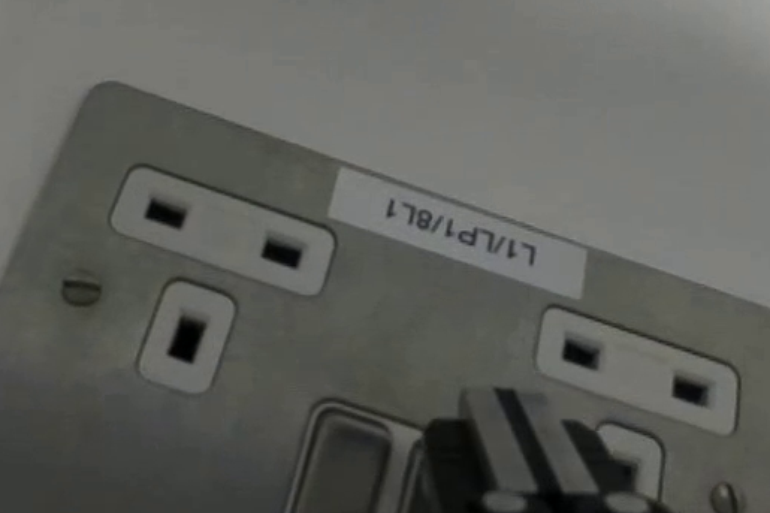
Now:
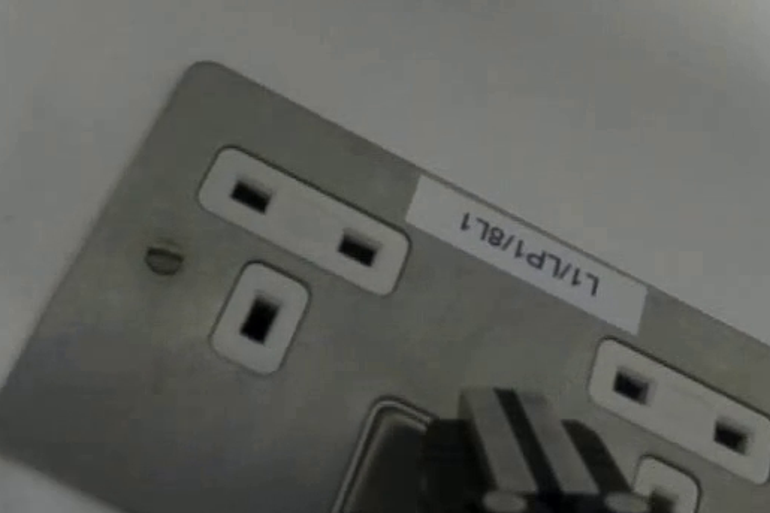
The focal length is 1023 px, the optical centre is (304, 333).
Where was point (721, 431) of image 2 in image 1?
[680, 386]
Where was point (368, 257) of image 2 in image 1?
[293, 259]
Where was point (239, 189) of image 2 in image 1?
[153, 208]
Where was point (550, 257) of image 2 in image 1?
[483, 233]
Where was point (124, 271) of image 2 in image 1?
[41, 308]
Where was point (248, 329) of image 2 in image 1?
[176, 350]
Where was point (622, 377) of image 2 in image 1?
[571, 345]
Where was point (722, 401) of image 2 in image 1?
[679, 355]
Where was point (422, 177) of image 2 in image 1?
[341, 169]
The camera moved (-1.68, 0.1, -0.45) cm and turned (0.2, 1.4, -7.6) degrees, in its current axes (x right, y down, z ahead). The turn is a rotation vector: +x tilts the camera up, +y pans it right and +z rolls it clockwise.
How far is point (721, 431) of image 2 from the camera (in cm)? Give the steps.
In image 1: (680, 386)
Lens distortion: small
With the camera's turn undone = (680, 386) rotated by (-0.2, -1.4, 7.6) degrees = (642, 436)
Disparity in x = 642 - 721 = -79 px
Pixels from centre = 642 - 304 = 338 px
Depth = (focal length * move right - pixels from centre * move ahead) / disparity = (1023 * (-1.68) - 338 * (-0.45)) / (-79) = (-1718.64 - (-152.1)) / (-79) = -1566.54 / (-79) = 19.8 cm
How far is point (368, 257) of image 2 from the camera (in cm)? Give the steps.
In image 1: (293, 259)
Lens distortion: small
With the camera's turn undone = (293, 259) rotated by (-0.2, -1.4, 7.6) degrees = (278, 260)
Disparity in x = 278 - 368 = -90 px
Pixels from centre = 278 - 304 = -26 px
Depth = (focal length * move right - pixels from centre * move ahead) / disparity = (1023 * (-1.68) - (-26) * (-0.45)) / (-90) = (-1718.64 - 11.7) / (-90) = -1730.34 / (-90) = 19.2 cm
